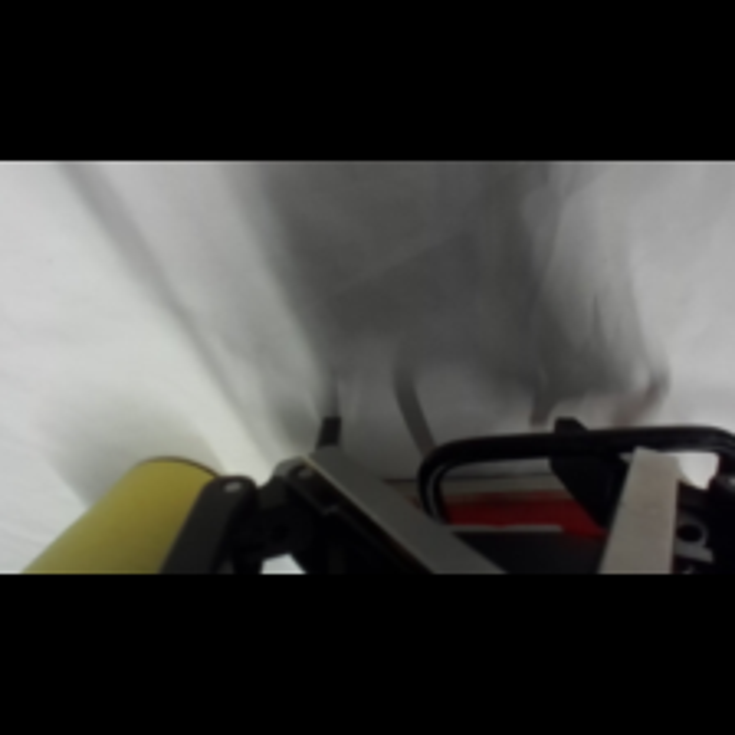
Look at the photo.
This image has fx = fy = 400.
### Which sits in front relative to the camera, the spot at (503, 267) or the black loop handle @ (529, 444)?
The black loop handle @ (529, 444).

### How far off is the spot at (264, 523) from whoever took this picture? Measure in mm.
103 millimetres.

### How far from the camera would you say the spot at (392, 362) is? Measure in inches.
6.4 inches.

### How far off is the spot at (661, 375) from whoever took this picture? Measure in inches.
6.4 inches.

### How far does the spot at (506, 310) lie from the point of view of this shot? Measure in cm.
15.2 centimetres.

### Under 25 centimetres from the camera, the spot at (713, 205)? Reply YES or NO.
YES.

